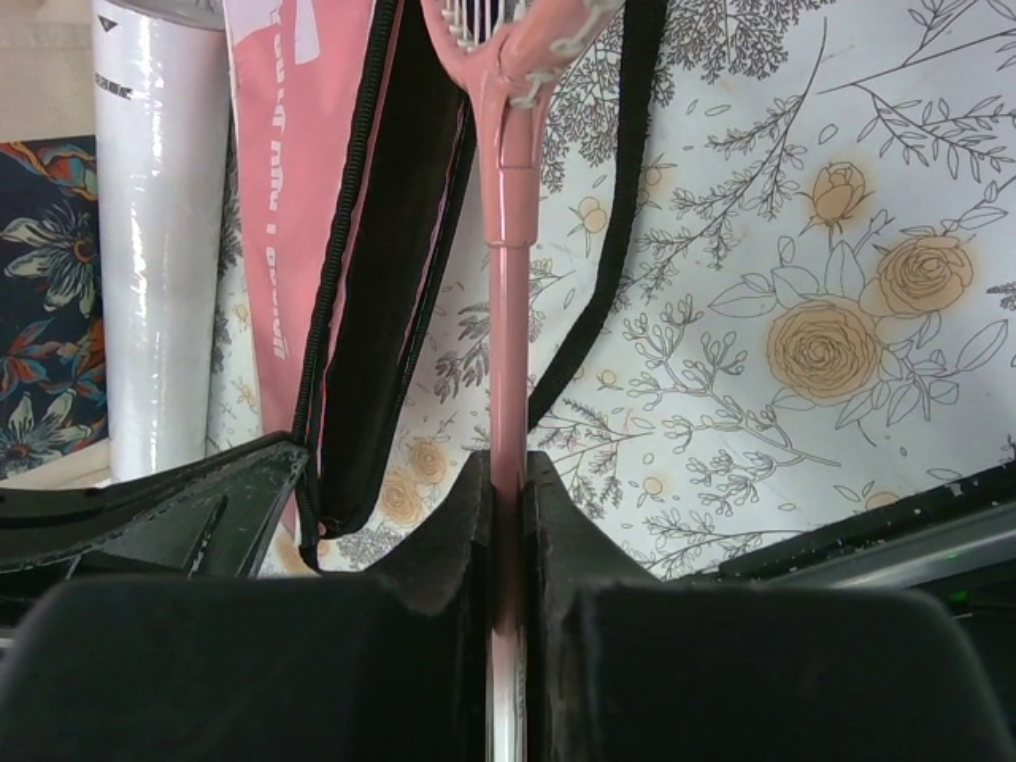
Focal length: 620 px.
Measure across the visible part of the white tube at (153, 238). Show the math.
Physical size ≈ 7.0 cm
Edge pixels: (100, 240), (217, 236)
Apparent size = √((217 - 100)² + (240 - 236)²) = 117 px
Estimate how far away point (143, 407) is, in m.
0.41
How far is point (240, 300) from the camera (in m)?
0.42
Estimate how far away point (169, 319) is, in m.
0.38
